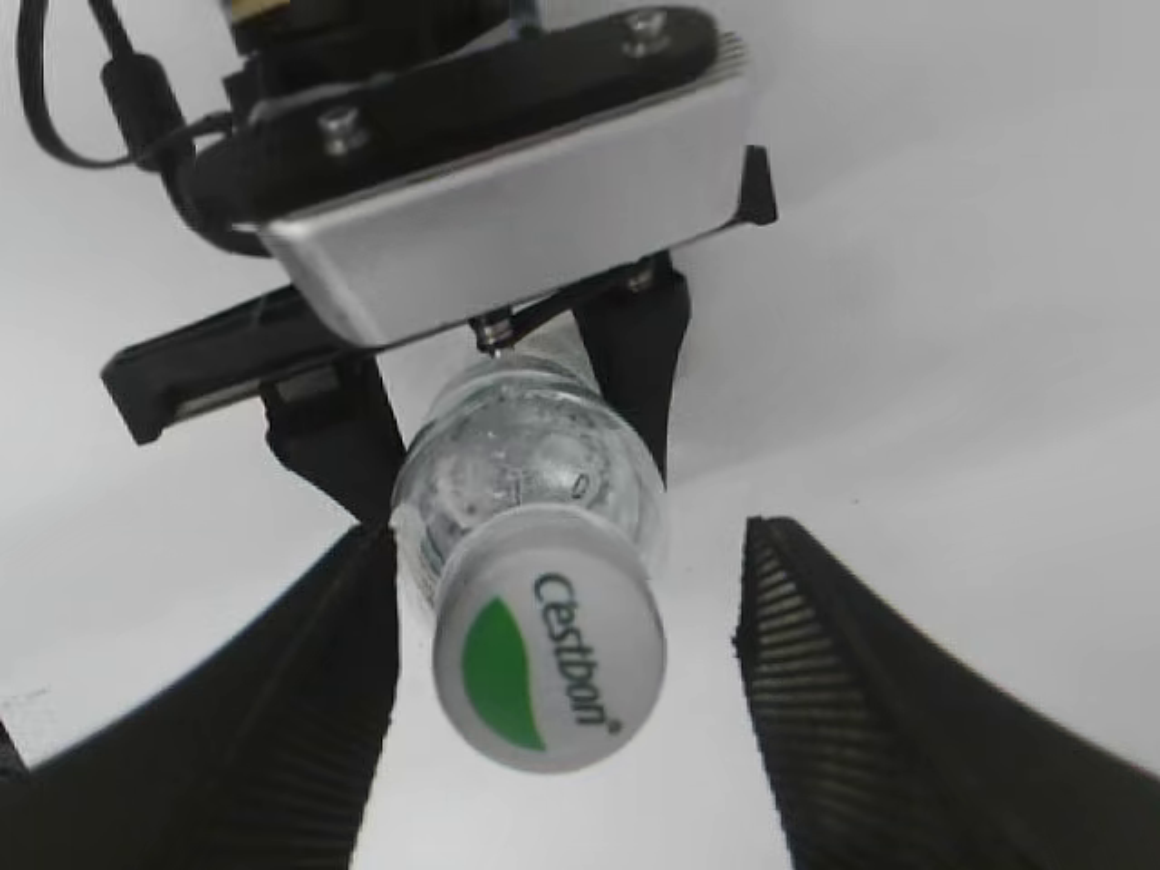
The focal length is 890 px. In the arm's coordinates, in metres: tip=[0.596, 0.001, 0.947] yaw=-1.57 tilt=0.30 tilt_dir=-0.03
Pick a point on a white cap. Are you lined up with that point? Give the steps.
White cap: pixel (548, 662)
Where the gripper would land: (575, 588)
Offset right in the picture ≈ -0.004 m
Offset up in the picture ≈ -0.006 m
Picture right, in the arm's axes = (cos(yaw), sin(yaw)) = (cos(-1.57), sin(-1.57)) = (0.001, -1.000)
Picture up, in the arm's axes = (-sin(yaw), cos(yaw)) = (1.000, 0.001)
Move = offset right × picture right + offset up × picture up = -0.004 × (0.001, -1.000) + (-0.006) × (1.000, 0.001) = (-0.006, 0.004) m
Goal = tip + move = (0.596, 0.001) + (-0.006, 0.004) = (0.590, 0.005) m
Length of the move = √((-0.006)² + 0.004²) = 0.007 m
Lined up (within 0.02 m)? 0.007 < 0.02, so yes
